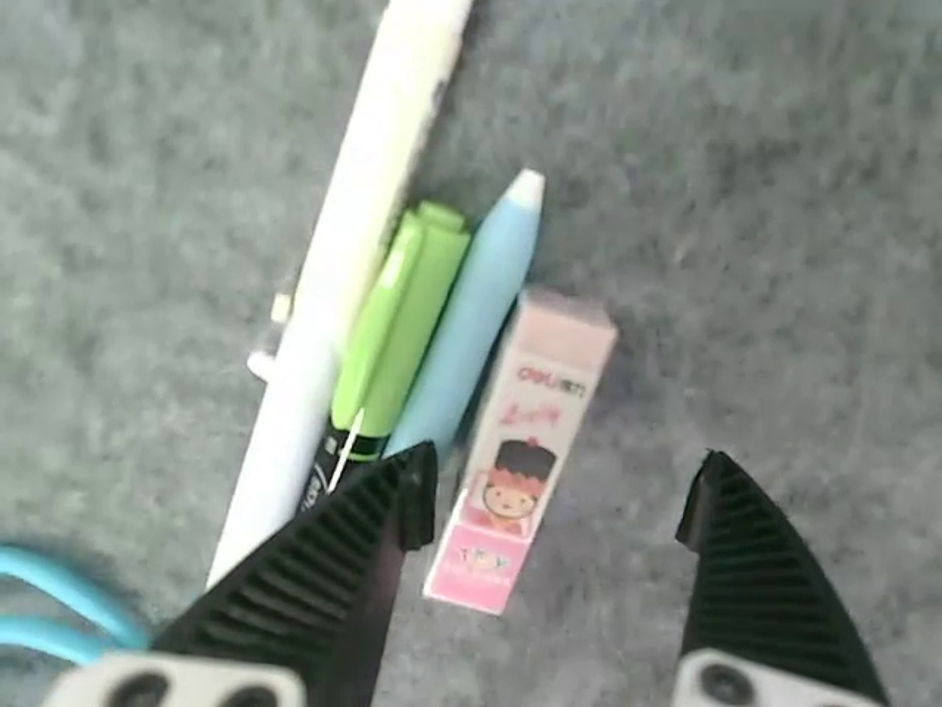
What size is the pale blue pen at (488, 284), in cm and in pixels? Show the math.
True span: about 5.6 cm
Endpoints: (423, 441), (535, 172)
Span in the image = sqrt((535 - 423)^2 + (441 - 172)^2) = 291 px
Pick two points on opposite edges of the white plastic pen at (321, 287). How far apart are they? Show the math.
True span: about 1.3 cm
Endpoints: (298, 279), (361, 301)
Span in the image = sqrt((361 - 298)^2 + (301 - 279)^2) = 67 px
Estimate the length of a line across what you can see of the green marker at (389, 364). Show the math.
True span: about 1.4 cm
Endpoints: (348, 348), (415, 375)
Span in the image = sqrt((415 - 348)^2 + (375 - 348)^2) = 72 px
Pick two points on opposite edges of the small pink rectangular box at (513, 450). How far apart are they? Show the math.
True span: about 1.8 cm
Endpoints: (473, 434), (561, 470)
Span in the image = sqrt((561 - 473)^2 + (470 - 434)^2) = 95 px
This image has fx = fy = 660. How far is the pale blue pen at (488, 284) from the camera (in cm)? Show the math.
Distance = focal length * true span / span in the image = 660 * 5.6 / 291 = 12.7 cm
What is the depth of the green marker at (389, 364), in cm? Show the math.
Distance = focal length * true span / span in the image = 660 * 1.4 / 72 = 12.8 cm
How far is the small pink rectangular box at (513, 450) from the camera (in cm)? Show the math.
Distance = focal length * true span / span in the image = 660 * 1.8 / 95 = 12.5 cm
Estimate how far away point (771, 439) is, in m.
0.14
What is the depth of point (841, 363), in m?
0.14
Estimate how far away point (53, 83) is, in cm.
12.3
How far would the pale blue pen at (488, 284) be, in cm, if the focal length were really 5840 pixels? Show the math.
Distance = focal length * true span / span in the image = 5840 * 5.6 / 291 = 112.4 cm
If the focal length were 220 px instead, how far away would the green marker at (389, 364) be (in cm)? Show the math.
Distance = focal length * true span / span in the image = 220 * 1.4 / 72 = 4.3 cm
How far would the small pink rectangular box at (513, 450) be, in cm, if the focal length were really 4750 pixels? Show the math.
Distance = focal length * true span / span in the image = 4750 * 1.8 / 95 = 90.0 cm
